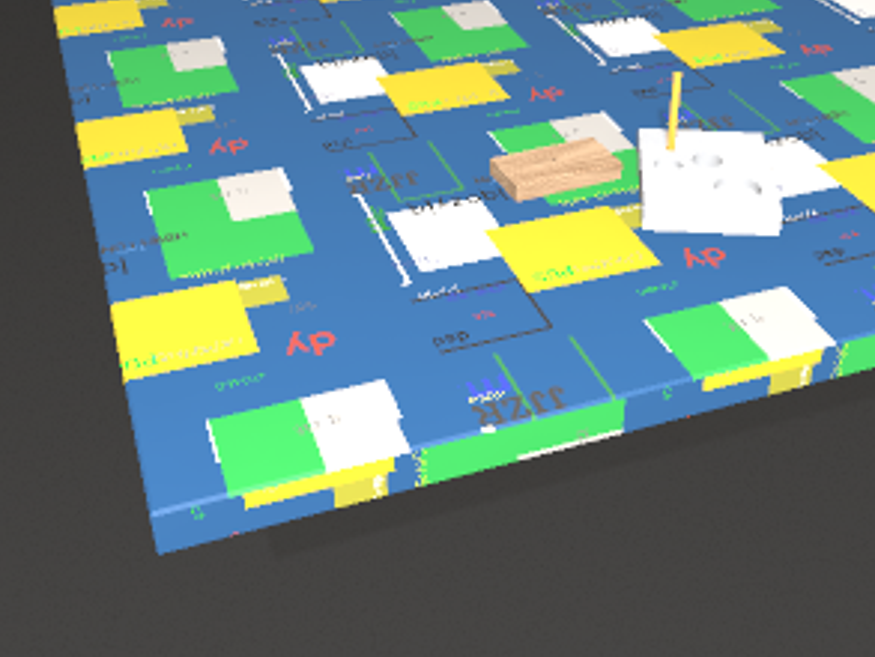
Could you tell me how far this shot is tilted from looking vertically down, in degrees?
53
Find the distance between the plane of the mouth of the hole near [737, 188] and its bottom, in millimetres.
7
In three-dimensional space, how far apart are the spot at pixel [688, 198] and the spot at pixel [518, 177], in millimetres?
120
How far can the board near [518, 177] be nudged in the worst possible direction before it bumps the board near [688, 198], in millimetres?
12
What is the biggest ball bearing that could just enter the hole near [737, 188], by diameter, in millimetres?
32
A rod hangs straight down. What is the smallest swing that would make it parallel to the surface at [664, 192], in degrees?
89
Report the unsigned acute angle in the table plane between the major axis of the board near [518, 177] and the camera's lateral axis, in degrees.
22
